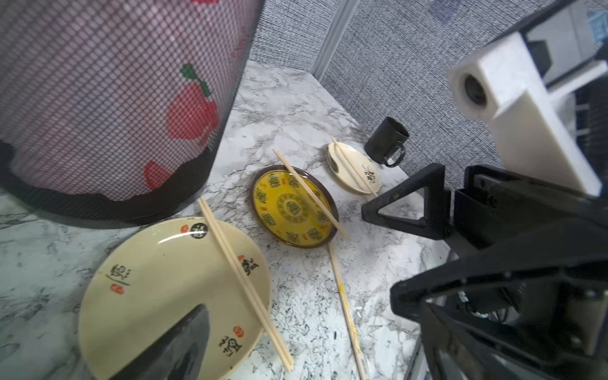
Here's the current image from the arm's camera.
Q1. Tell me which way, left or right, the TCP should go for the yellow plate @ <167, 271>.
A1. Left

Q2. Operator check: the cream plate @ <340, 167> left or right of TCP?
A2. Right

Q3. would 40 mm of forward travel leave the gripper short of the yellow plate @ <167, 271>
Answer yes or no.
A3. Yes

Q4. Robot self-check: advance 200 mm in gripper direction; still short of the cream plate @ <340, 167>? Answer yes or no.
A4. Yes

